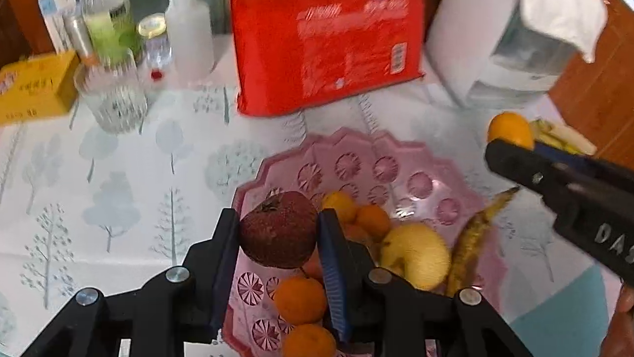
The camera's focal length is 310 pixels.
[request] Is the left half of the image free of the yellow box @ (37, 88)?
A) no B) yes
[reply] A)
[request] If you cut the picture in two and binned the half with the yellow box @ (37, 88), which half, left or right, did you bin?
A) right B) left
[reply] B)
